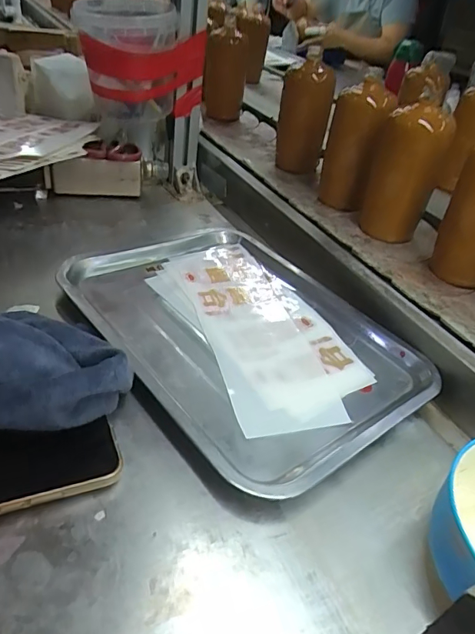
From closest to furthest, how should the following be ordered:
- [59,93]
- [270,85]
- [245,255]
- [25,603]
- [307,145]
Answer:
[25,603] → [245,255] → [59,93] → [307,145] → [270,85]

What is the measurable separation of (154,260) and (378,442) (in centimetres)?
33.0

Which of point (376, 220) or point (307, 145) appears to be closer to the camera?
point (376, 220)

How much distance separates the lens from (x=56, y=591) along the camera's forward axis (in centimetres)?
27.0

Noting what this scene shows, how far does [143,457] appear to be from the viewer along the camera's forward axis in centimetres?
35.0

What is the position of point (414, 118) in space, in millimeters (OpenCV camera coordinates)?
(227, -254, 602)

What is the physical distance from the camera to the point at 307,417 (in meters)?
0.406

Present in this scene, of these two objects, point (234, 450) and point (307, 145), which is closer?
point (234, 450)

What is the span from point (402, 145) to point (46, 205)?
0.511 meters

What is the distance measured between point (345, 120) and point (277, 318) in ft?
1.229

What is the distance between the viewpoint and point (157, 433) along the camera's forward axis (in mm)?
368

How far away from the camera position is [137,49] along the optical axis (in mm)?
657

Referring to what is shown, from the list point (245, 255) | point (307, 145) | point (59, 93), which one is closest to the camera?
point (245, 255)

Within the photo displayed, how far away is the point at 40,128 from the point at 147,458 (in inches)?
21.59

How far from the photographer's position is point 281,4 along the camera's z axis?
2.355 m

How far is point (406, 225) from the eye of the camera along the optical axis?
0.666m

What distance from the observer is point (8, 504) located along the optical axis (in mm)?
292

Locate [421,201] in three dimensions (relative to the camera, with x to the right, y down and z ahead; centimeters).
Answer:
(25.4, -15.9, 65.0)

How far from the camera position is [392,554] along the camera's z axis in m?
0.323

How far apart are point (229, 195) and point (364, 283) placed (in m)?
0.378

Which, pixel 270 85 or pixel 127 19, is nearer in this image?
pixel 127 19

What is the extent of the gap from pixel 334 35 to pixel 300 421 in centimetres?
222.1

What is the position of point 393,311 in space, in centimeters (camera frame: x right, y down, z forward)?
(16.8, -0.5, 50.8)
